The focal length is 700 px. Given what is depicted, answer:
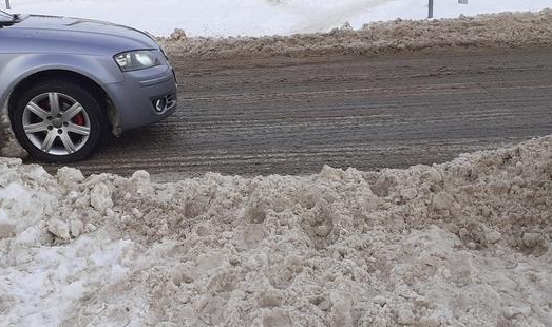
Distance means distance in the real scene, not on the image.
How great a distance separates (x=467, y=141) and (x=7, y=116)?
4339mm

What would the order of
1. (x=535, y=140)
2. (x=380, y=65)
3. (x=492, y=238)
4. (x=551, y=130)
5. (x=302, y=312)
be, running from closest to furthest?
(x=302, y=312) < (x=492, y=238) < (x=535, y=140) < (x=551, y=130) < (x=380, y=65)

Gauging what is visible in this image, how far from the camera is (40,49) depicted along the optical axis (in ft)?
21.0

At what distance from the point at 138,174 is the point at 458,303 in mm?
2614

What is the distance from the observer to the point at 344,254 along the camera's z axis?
428 centimetres

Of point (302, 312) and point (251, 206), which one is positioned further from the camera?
point (251, 206)

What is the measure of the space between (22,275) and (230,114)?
14.1ft

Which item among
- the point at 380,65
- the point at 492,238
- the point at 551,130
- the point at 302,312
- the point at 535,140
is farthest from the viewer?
the point at 380,65

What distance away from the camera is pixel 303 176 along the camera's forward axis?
19.1ft

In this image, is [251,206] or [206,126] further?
[206,126]

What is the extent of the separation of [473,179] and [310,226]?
132 cm

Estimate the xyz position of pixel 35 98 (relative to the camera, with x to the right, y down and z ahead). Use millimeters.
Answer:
(-2180, -588, 6423)

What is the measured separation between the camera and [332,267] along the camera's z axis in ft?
13.5

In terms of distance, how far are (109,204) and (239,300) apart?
154 cm

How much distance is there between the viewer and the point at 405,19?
13419 mm

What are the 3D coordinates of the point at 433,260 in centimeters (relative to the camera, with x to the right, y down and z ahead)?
(93, 57, 413)

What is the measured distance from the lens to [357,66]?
34.0ft

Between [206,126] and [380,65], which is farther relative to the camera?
[380,65]

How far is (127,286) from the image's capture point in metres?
4.05

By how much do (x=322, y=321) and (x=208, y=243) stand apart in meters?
1.10

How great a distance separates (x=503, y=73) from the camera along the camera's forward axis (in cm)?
954

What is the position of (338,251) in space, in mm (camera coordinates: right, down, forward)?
(381, 540, 4297)

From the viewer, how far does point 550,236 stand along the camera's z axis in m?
4.38
